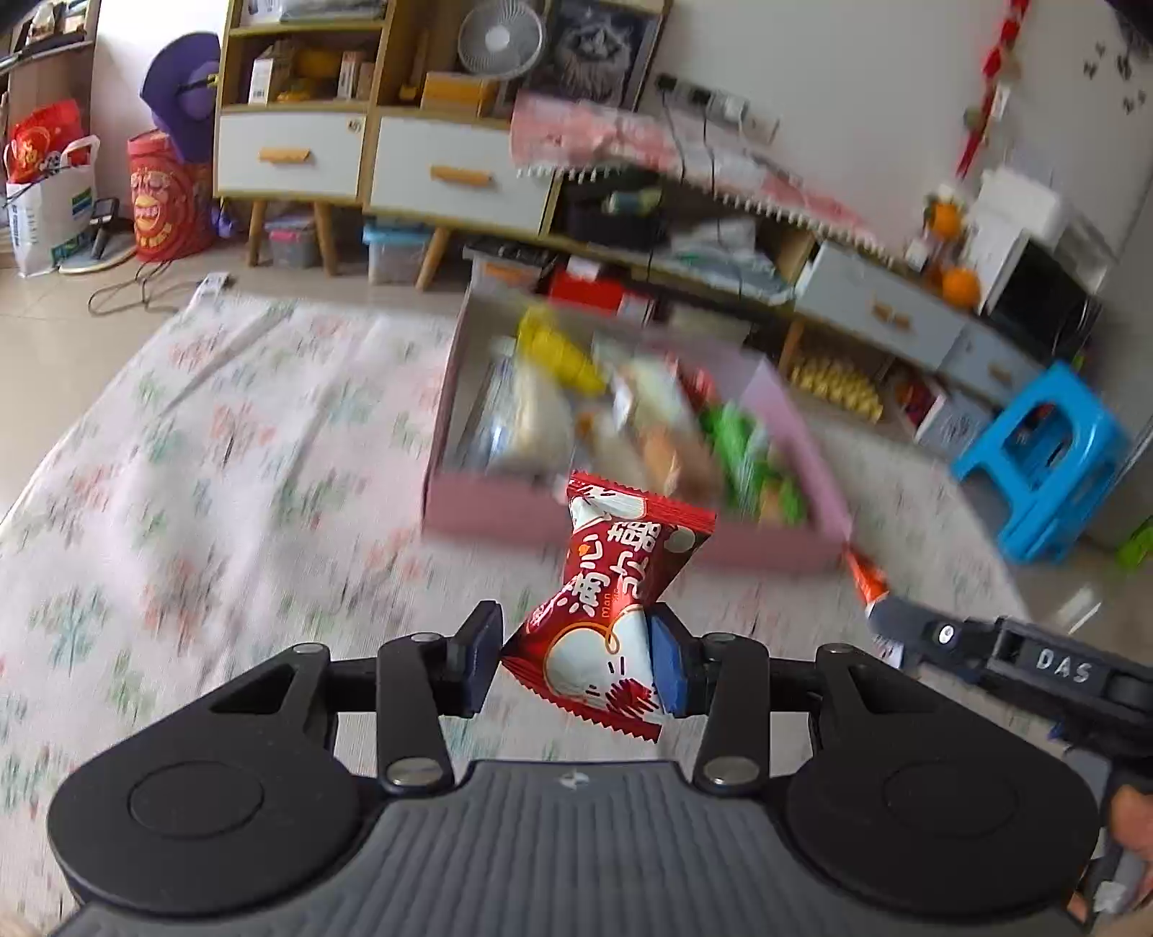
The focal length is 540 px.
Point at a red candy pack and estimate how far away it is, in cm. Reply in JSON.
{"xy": [578, 652], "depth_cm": 13.0}
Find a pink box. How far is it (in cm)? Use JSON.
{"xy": [470, 505], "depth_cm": 24.7}
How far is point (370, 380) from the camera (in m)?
0.33
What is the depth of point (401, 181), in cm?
88.7
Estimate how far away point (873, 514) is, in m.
0.39
